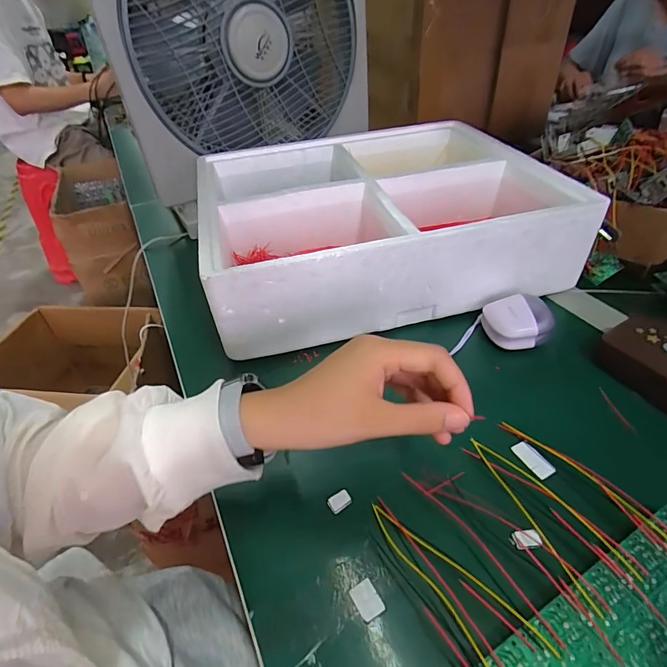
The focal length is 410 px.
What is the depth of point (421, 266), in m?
0.45
